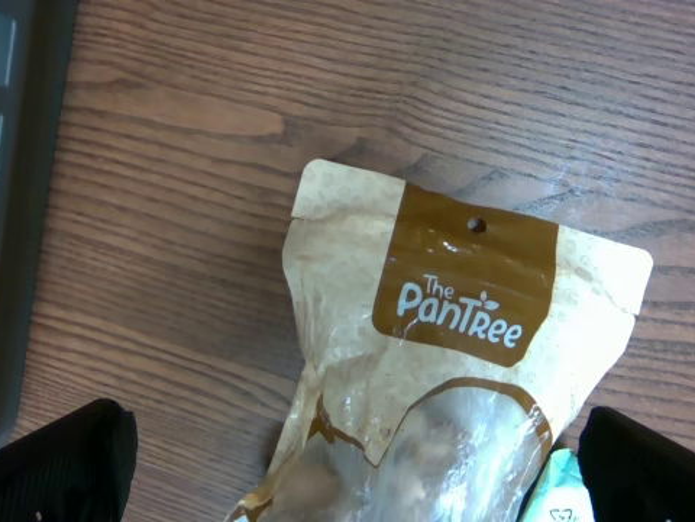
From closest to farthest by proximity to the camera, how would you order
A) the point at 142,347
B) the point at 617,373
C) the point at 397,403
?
the point at 397,403 → the point at 617,373 → the point at 142,347

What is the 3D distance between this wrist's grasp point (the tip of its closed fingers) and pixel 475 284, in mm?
104

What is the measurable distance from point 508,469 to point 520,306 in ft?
0.242

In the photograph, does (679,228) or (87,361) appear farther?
(87,361)

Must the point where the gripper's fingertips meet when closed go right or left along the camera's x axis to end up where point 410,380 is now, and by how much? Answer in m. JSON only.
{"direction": "right", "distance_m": 0.024}

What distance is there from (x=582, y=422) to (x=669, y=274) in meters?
0.076

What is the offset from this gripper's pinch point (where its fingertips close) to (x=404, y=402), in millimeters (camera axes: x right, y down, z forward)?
(22, 21, 88)

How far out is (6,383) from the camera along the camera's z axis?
24.0cm

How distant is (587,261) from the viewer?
198mm

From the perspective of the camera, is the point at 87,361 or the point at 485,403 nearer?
the point at 485,403

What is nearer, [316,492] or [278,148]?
[316,492]

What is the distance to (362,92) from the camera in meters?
0.210

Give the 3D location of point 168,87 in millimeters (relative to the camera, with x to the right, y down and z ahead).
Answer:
(-85, -82, 223)

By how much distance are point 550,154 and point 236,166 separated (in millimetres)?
142

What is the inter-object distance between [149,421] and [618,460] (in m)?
0.230

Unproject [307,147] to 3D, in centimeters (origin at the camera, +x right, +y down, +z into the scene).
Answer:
(-1.8, -5.2, 21.6)

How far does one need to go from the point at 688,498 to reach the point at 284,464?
17.9 cm

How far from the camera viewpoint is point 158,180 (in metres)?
0.230

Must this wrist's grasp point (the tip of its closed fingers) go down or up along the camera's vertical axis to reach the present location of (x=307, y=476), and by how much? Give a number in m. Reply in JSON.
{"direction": "down", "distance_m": 0.056}

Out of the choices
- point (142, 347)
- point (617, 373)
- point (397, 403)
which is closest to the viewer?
point (397, 403)

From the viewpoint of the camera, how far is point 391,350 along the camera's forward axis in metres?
0.180

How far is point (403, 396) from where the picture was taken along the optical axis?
7.18 inches

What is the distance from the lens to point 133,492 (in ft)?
0.832

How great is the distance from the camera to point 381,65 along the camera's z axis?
20.7 centimetres

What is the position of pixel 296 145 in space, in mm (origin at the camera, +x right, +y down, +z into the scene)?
(-24, -53, 217)

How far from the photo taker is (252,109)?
218mm

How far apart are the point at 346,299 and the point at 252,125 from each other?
9.6 cm
